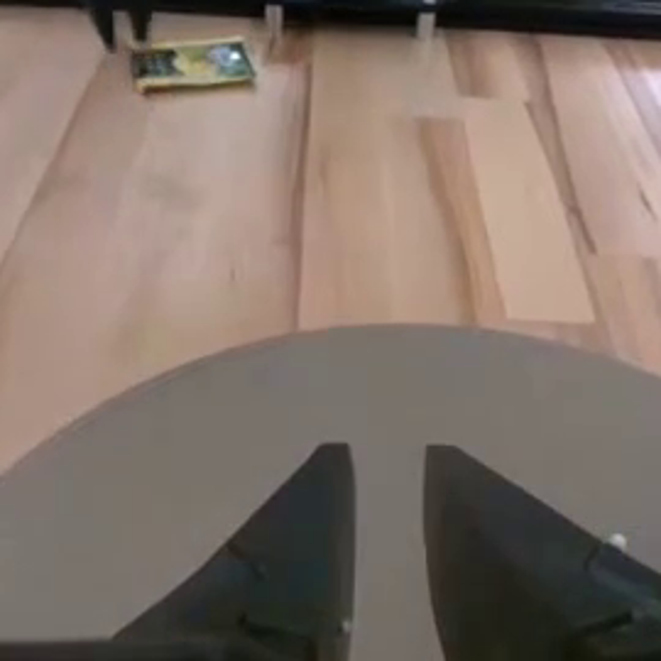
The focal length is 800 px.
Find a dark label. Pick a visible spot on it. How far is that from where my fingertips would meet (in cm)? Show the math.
Where the fingertips would meet: pixel (400, 478), depth ~ 10.9 cm
Dark label: pixel (197, 64), depth ~ 51.2 cm
Forward = object depth - fingertip depth = 51.2 - 10.9 = 40.3 cm
Right of the fingertips ~ -9.2 cm
Down from the fingertips ~ -19.8 cm
Straight-line distance = sqrt(forward**2 + right**2 + down**2) = sqrt(40.3**2 + (-9.2)**2 + (-19.8)**2) = 45.8 cm
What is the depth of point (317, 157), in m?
0.445
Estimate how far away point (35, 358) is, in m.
0.326
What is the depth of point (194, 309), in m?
0.351
